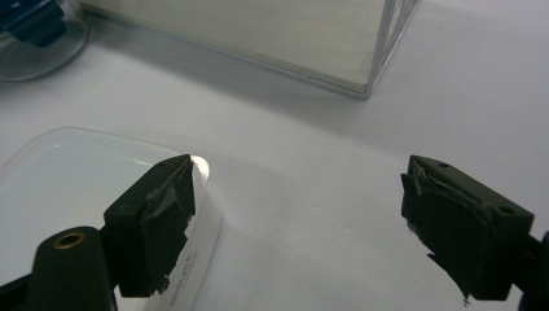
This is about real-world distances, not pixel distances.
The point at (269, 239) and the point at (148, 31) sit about 287 mm from each other.
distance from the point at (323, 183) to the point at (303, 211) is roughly 26 mm
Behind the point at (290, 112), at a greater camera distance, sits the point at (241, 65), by 38 mm.
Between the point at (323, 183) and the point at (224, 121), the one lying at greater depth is the point at (224, 121).
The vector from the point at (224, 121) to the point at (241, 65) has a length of 70 mm.
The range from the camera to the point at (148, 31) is 332 mm.
